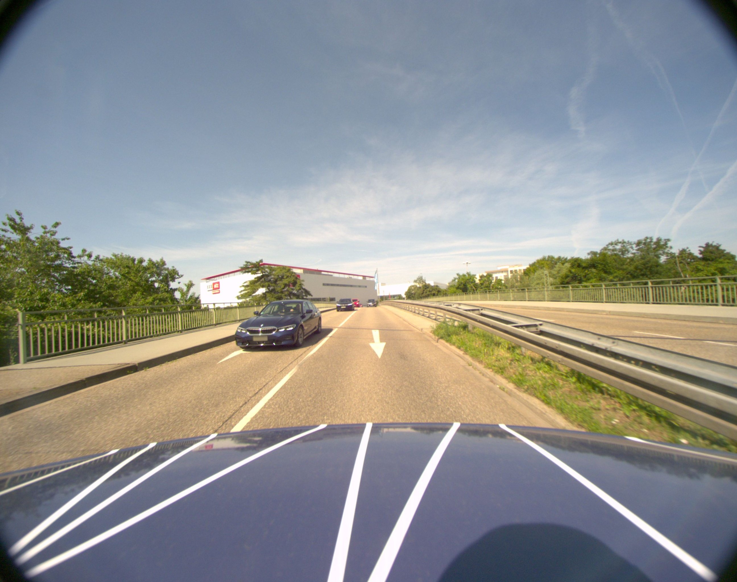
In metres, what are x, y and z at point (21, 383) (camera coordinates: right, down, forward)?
(-6.82, 1.74, 5.06)

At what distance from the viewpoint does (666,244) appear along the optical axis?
146 feet

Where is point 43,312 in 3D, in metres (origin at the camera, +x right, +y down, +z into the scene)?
(-10.71, 0.60, 8.51)

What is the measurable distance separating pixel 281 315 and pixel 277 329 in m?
2.62

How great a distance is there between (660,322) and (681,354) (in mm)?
5622

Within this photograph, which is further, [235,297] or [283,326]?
[235,297]

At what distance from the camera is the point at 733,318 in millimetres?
8949

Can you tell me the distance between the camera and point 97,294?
1460 centimetres

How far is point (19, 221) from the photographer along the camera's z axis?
1195 centimetres

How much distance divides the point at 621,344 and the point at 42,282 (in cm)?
2289

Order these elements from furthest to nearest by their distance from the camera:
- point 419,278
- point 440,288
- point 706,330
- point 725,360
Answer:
point 419,278
point 440,288
point 706,330
point 725,360

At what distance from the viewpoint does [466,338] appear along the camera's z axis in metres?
7.60

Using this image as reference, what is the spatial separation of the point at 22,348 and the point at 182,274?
199 feet

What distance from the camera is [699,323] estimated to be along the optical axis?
863 cm

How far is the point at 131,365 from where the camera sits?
601 cm

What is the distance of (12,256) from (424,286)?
6489 cm

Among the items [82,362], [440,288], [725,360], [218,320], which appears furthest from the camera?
[440,288]

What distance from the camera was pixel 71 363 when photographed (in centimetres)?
655

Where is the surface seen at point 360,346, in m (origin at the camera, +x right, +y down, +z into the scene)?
(-0.30, 1.67, 8.23)

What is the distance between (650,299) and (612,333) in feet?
23.9

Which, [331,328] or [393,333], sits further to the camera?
[331,328]

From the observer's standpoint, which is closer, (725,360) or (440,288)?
(725,360)

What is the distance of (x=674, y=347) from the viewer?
637 centimetres
